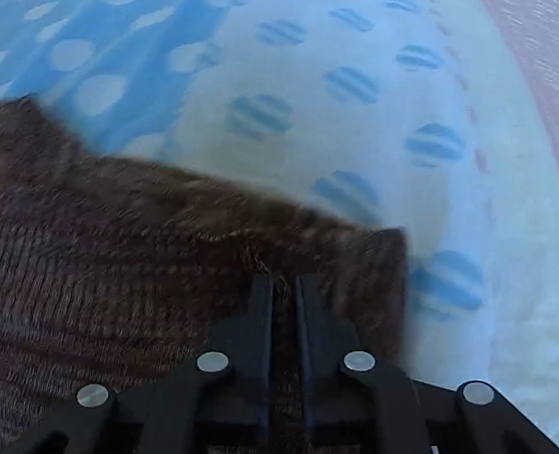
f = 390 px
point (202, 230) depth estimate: 0.13 m
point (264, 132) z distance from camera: 0.18 m
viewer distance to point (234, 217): 0.13 m
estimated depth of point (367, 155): 0.18 m
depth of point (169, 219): 0.13 m
